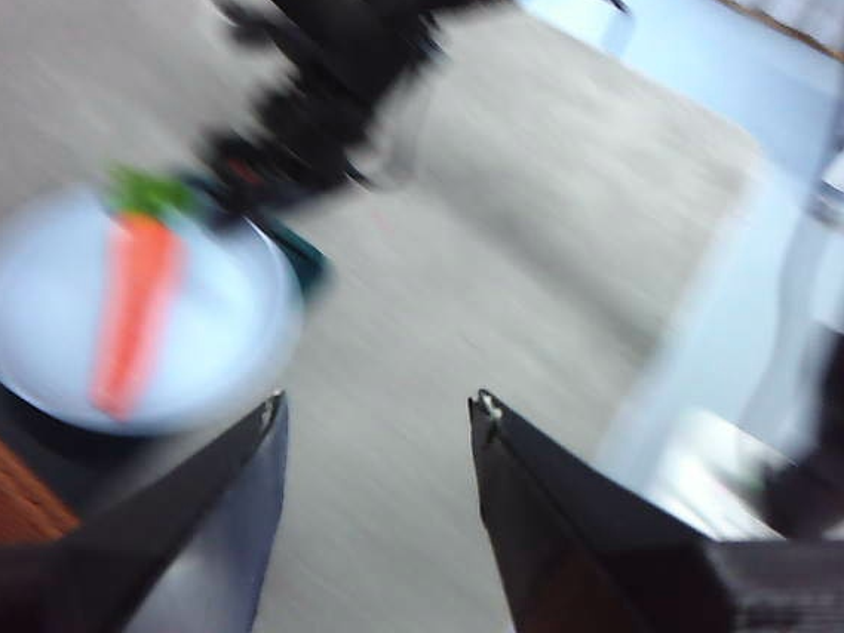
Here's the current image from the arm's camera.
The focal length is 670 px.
The carrot @ <144, 251>: left or right of the hand?
Left.
what's the forward distance to the carrot @ <144, 251> from the fingertips along the gripper's pointing direction
Report lengths in millimetres. No need to be exact.
329 mm.
